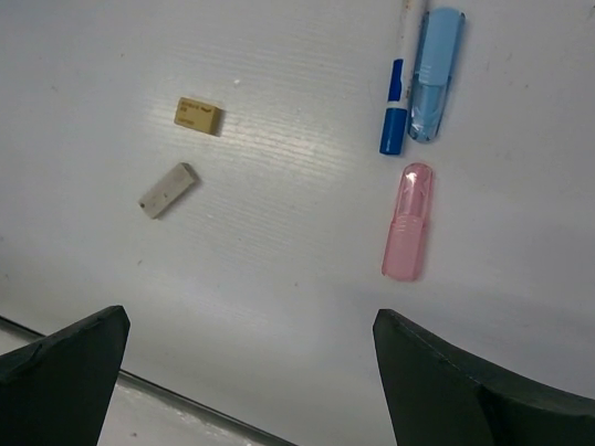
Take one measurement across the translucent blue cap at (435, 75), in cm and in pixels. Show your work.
Real size ≈ 2.4 cm
Edges: (415, 71), (451, 78)
Size in the image = √((451 - 415)² + (78 - 71)²) = 37 px
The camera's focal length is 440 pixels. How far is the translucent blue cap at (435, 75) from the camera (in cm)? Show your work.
Depth = focal length · real size / size in the image = 440 · 2.4 / 37 = 28.5 cm
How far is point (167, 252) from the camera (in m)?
0.385
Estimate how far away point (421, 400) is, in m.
0.104
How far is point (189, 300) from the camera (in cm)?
38.5
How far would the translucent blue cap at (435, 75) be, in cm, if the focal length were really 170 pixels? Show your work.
Depth = focal length · real size / size in the image = 170 · 2.4 / 37 = 11.0 cm
